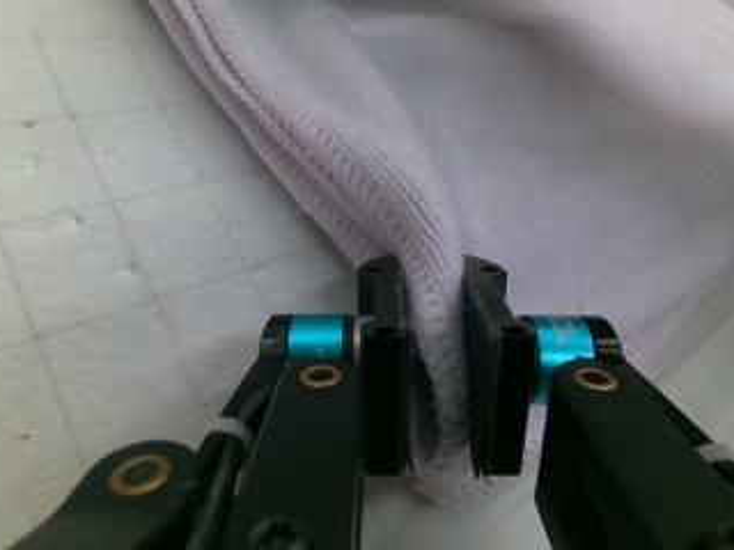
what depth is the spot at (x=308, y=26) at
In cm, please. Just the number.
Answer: 12.8
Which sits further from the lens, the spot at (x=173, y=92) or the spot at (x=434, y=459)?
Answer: spot at (x=173, y=92)
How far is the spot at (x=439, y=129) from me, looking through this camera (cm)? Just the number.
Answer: 14.4
